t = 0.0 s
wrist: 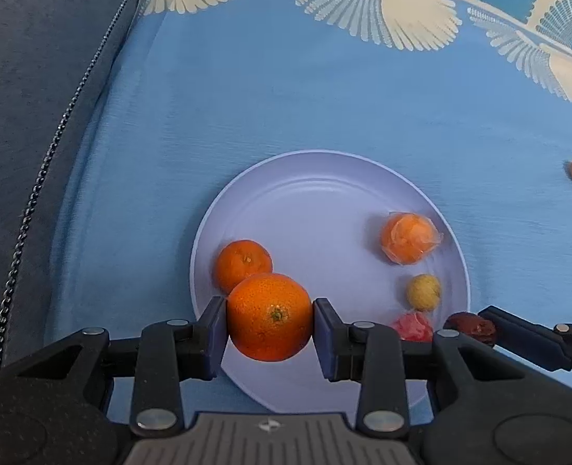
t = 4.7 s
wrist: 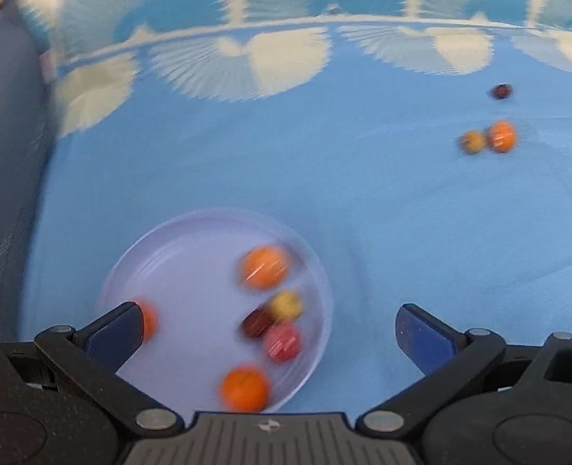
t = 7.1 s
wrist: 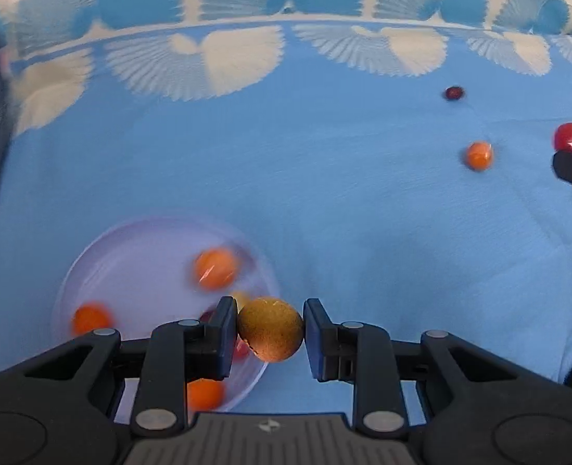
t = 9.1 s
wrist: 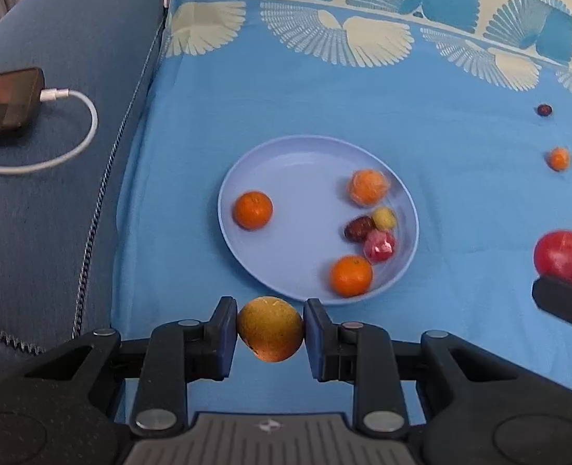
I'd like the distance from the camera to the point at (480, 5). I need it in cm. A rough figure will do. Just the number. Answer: 60
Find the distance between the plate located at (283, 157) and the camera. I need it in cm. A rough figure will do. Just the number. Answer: 42
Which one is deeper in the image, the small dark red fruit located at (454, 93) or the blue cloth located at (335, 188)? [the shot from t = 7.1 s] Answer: small dark red fruit
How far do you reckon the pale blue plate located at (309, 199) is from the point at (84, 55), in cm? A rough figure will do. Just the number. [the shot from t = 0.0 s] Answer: 22
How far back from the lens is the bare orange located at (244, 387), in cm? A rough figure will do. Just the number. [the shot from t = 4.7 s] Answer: 27
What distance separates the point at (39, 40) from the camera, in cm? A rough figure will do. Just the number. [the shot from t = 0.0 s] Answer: 20
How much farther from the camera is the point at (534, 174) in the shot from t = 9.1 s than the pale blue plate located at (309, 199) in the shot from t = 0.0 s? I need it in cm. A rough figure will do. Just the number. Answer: 18
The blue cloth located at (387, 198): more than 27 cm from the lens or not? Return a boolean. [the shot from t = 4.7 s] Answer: true
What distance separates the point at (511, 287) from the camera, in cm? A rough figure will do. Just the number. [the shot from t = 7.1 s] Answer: 37
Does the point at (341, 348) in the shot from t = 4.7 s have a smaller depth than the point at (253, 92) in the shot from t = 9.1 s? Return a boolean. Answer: true
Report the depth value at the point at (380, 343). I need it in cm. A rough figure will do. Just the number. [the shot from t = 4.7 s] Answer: 31
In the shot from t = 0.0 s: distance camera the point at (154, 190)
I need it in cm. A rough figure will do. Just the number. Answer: 28
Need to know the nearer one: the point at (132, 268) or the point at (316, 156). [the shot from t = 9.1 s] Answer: point at (132, 268)
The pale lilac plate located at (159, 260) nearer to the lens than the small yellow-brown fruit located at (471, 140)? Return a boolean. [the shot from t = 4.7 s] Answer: true
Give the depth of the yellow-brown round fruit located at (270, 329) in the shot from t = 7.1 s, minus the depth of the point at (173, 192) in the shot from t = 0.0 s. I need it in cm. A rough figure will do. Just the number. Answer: -15
